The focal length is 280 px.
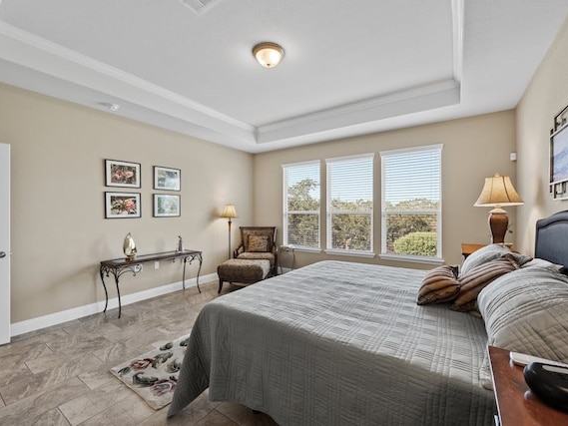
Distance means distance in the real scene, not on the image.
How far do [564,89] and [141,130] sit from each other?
4648 mm

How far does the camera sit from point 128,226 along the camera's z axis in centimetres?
403

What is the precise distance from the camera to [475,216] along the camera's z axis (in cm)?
387

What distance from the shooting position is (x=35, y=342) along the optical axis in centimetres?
288

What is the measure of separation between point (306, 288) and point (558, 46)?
2.64 metres

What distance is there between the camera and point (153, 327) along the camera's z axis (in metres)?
3.22

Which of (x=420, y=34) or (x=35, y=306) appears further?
(x=35, y=306)

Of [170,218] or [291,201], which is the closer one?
[170,218]

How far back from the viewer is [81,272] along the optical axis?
3558 millimetres

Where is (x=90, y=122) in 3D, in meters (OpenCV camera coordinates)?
(-2.47, -1.16, 3.60)

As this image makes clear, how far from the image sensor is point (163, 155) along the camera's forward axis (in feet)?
14.6

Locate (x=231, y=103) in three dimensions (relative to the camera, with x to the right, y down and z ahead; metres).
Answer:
(-0.75, -1.56, 4.01)

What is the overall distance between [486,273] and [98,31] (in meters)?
3.54

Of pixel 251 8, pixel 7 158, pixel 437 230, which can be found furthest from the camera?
pixel 437 230

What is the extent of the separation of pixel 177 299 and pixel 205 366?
2555 mm

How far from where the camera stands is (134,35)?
2.51m

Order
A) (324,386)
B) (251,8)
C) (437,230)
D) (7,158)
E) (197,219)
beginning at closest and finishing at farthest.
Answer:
(324,386) → (251,8) → (7,158) → (437,230) → (197,219)

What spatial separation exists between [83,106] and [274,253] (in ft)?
11.7

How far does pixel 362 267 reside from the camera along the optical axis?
9.62 ft

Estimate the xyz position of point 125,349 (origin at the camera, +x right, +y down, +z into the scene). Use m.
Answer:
(-1.53, 1.32, 2.72)

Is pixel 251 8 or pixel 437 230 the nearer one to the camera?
pixel 251 8

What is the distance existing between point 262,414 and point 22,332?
9.69ft

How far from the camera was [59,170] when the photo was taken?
335 cm
